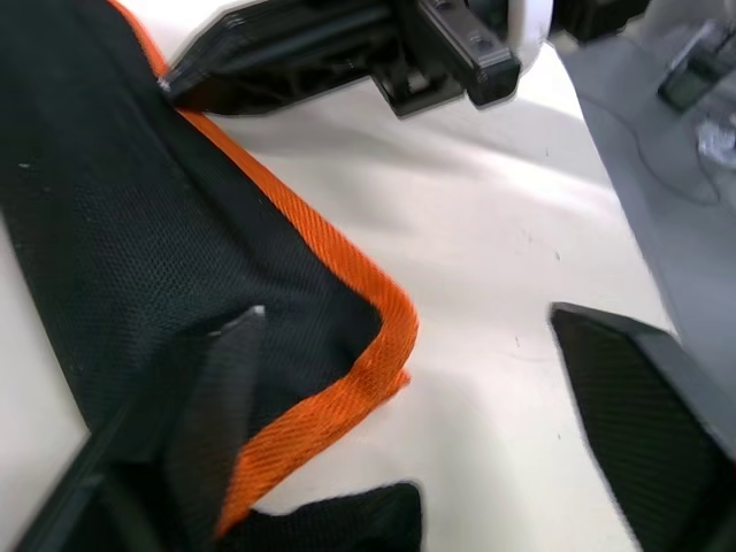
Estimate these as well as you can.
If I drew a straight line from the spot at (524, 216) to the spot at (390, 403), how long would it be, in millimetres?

~115 mm

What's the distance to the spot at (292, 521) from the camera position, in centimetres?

Depth: 9.1 cm.

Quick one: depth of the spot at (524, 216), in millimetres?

It's about 198 mm away.

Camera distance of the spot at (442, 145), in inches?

Roughly 8.3 in from the viewpoint.

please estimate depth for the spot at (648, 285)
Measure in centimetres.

It's 19.6 cm away.

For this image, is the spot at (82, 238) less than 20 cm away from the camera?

Yep.

